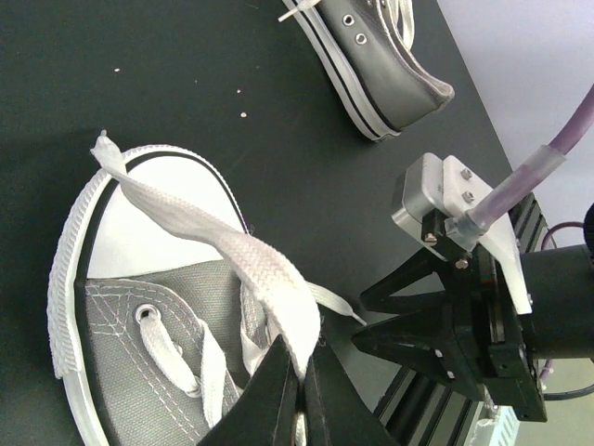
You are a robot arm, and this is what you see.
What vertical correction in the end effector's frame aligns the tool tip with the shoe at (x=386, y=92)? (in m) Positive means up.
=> 0.041
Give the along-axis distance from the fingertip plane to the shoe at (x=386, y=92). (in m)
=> 0.245
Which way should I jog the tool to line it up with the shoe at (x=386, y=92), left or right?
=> right
